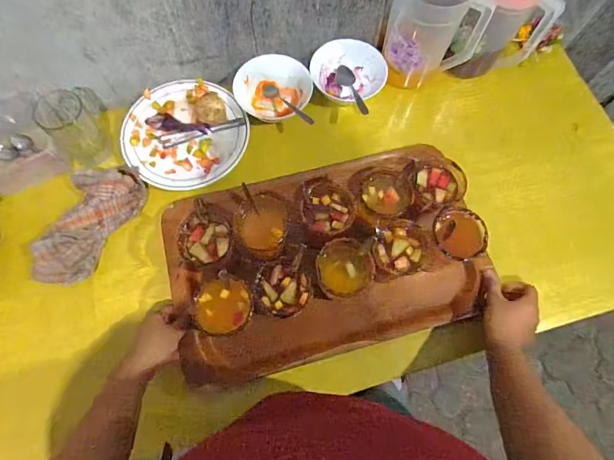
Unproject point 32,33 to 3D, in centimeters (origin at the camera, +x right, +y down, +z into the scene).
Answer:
(-40.6, -29.1, 56.8)

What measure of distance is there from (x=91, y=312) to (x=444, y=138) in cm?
72.6

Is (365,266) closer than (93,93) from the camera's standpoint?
Yes

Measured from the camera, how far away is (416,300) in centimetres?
64.6

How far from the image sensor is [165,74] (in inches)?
28.61

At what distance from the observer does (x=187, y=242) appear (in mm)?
568

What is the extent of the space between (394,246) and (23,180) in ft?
1.947

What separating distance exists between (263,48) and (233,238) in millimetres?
399

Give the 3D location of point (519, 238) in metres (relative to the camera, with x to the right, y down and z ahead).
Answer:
(0.385, 0.014, 0.730)

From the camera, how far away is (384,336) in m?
0.635

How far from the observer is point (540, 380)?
1.612 feet

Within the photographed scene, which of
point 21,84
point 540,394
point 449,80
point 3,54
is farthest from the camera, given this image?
point 449,80

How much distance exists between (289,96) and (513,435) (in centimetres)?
63.4

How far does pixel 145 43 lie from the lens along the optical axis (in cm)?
64.3

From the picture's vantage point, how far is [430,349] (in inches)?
24.37

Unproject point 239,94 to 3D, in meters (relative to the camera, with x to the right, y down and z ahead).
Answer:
(-0.132, -0.266, 0.760)

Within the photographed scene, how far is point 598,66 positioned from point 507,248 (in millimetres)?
626

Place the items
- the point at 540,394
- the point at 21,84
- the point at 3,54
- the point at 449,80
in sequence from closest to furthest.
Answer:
the point at 540,394 < the point at 3,54 < the point at 21,84 < the point at 449,80

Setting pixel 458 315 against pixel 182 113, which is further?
pixel 182 113

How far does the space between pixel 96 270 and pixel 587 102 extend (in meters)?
0.950

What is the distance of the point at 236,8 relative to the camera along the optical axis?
0.625m

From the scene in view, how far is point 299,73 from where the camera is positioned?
755mm

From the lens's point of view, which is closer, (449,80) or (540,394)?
(540,394)
